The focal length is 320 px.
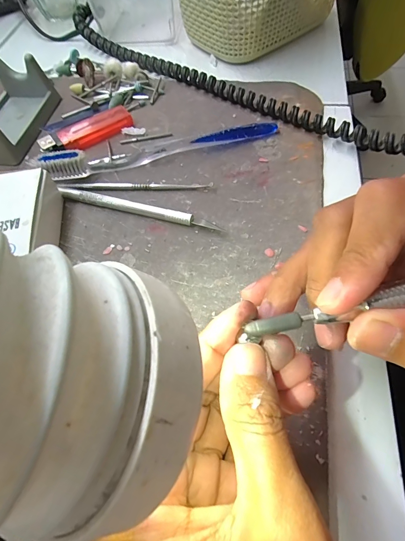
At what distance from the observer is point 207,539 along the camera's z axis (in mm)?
90

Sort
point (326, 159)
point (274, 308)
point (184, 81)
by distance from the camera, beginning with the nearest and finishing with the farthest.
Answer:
point (274, 308)
point (326, 159)
point (184, 81)

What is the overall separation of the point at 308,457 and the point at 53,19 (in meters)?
0.54

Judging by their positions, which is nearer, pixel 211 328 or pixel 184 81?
pixel 211 328

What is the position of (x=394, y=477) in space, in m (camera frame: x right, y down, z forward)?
(0.086, 0.092, 0.143)

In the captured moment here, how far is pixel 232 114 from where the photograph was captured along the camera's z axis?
0.28m

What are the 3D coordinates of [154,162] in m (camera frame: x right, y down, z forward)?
(-0.038, -0.086, 0.256)

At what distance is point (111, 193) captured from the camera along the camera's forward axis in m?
0.24

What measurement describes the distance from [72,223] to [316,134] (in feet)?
0.66

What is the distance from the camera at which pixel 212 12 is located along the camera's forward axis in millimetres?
291

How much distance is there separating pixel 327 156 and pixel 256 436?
0.22m

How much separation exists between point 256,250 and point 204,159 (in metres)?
0.09

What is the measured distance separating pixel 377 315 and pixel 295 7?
32.6 centimetres

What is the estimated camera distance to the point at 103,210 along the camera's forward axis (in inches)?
9.26

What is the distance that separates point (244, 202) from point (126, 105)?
162 millimetres

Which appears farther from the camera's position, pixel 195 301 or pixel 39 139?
pixel 39 139

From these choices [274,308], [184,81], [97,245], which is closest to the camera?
[274,308]

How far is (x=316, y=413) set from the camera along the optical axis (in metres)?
0.16

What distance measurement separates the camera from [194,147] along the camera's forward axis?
0.840 ft

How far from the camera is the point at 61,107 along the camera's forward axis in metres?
0.32

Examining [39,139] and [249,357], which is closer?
[249,357]

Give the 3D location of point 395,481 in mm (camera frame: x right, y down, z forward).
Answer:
(86, 94, 142)

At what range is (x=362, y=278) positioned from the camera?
10.7 cm
